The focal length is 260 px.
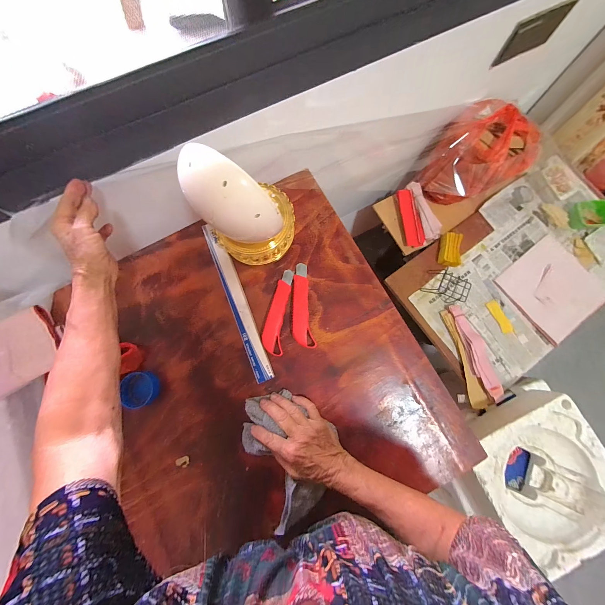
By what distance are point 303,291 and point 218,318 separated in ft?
0.530

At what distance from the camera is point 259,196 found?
30.0 centimetres

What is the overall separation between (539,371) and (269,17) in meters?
2.125

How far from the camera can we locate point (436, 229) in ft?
2.727

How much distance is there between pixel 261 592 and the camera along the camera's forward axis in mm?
230

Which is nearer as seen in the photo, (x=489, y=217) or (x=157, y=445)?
(x=157, y=445)

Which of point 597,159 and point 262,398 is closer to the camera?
point 262,398

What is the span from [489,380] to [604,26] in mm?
1028

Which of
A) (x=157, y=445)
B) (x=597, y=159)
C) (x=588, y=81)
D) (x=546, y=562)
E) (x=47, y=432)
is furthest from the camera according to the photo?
(x=597, y=159)

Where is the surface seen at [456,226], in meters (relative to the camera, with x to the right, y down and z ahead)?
(0.514, -0.254, 0.860)

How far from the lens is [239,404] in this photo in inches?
17.30

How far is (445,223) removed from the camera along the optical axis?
879mm

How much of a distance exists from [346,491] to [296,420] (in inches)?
4.47

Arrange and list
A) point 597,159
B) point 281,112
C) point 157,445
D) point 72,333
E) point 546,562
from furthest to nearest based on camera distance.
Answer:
point 597,159 → point 546,562 → point 281,112 → point 157,445 → point 72,333

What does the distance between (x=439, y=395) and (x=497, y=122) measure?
74.6 cm

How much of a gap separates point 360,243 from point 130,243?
45.06 inches

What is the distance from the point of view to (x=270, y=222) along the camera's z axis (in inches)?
12.88

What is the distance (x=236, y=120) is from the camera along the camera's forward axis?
1.473 feet

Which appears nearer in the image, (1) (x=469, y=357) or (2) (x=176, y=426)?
(2) (x=176, y=426)

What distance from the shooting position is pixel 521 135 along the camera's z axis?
700 mm

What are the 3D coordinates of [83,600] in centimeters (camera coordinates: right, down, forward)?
(-14.8, 20.1, 17.4)

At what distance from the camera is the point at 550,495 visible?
65.7 cm

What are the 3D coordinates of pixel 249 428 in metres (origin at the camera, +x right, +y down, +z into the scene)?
(-0.086, 0.203, 0.416)
